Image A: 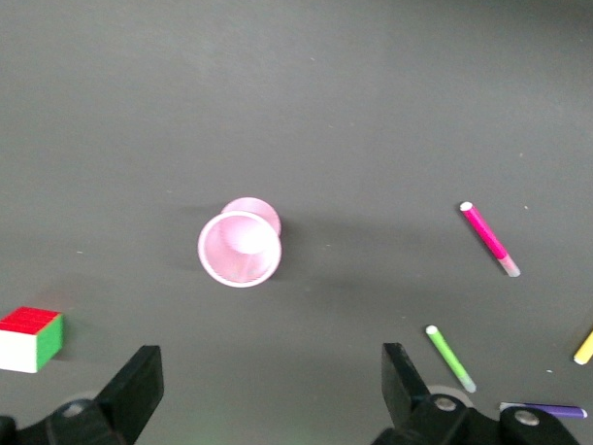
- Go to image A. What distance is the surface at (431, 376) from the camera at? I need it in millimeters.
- 571 millimetres
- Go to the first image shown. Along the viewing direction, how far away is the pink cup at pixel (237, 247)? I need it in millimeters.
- 506 millimetres
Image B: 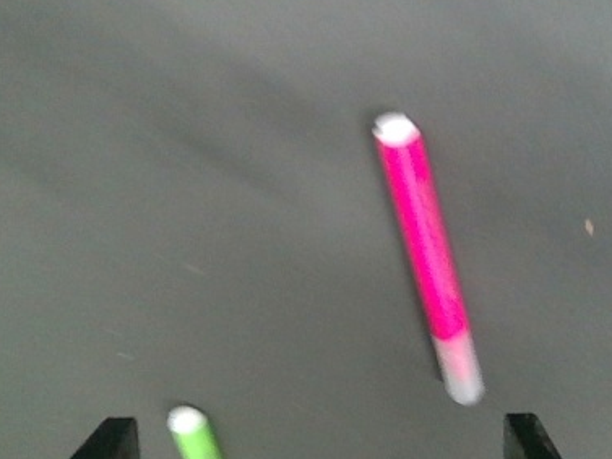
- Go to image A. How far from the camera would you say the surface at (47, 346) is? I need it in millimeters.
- 520 millimetres
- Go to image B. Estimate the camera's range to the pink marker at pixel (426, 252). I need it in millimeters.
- 244 millimetres
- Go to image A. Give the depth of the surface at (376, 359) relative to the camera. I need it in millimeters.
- 563 millimetres
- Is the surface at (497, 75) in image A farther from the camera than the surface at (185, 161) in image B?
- yes
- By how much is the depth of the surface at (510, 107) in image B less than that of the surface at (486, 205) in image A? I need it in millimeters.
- 282 millimetres
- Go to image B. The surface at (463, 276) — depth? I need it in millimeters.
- 259 millimetres
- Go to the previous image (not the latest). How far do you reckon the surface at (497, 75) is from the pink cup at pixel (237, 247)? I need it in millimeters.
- 394 millimetres
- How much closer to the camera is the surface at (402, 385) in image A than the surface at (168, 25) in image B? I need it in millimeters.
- 118 millimetres
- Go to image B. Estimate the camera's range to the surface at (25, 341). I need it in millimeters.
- 326 millimetres
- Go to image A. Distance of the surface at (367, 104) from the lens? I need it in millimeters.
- 471 millimetres
